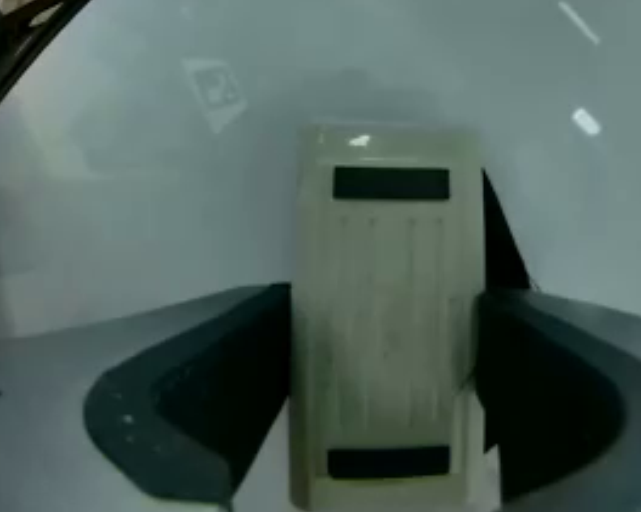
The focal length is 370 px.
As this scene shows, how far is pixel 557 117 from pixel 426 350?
9.3 centimetres

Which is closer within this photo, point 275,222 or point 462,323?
point 462,323

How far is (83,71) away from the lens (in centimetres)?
18.6

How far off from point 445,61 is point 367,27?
0.037m

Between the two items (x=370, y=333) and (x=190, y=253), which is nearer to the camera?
(x=370, y=333)

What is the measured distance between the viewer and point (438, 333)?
10.1 cm

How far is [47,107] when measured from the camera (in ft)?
0.646

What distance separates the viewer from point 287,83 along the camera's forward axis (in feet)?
0.470

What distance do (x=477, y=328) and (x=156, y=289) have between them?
0.132 m

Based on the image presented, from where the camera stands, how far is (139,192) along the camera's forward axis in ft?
0.556

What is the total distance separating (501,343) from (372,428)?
43 millimetres

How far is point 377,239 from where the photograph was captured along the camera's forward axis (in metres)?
0.099

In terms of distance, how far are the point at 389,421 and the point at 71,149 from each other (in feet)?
0.665

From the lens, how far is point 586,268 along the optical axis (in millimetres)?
112

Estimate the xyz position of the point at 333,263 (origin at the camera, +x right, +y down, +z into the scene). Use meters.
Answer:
(0.004, 0.002, 0.102)

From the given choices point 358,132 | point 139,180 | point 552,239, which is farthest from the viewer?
point 139,180

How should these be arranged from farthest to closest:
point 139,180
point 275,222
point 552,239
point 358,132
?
1. point 139,180
2. point 275,222
3. point 552,239
4. point 358,132

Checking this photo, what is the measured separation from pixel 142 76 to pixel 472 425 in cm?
20.5

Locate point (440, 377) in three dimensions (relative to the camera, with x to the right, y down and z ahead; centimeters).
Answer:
(3.1, 3.4, 10.2)

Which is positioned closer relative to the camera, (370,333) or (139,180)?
(370,333)

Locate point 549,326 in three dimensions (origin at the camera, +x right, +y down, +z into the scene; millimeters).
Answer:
(46, 18, 72)

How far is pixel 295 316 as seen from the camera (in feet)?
0.344

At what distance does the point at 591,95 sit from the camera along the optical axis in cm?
10.5
